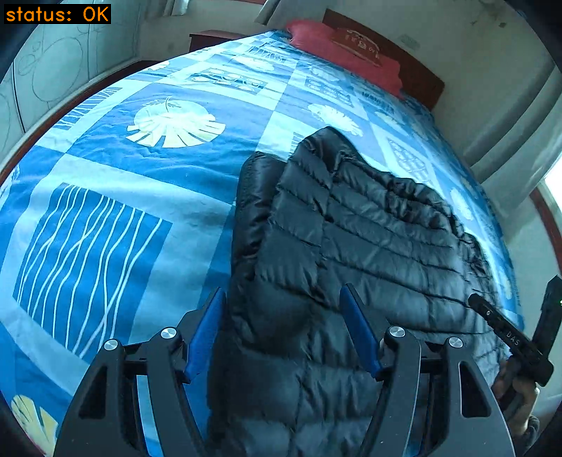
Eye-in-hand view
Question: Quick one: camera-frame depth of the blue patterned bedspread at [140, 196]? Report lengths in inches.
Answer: 6.9 inches

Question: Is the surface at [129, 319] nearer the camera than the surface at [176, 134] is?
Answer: yep

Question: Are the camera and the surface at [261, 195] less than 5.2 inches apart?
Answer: nope

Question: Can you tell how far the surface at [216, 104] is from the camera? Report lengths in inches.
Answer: 11.6 inches

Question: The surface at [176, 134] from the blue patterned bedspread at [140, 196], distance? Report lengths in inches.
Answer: 4.2 inches

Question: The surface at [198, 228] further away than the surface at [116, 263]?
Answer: yep

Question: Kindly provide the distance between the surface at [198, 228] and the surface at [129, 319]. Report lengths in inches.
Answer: 4.0 inches

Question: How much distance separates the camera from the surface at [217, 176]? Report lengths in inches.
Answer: 8.6 inches

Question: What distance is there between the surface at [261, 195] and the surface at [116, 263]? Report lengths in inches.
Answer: 5.4 inches

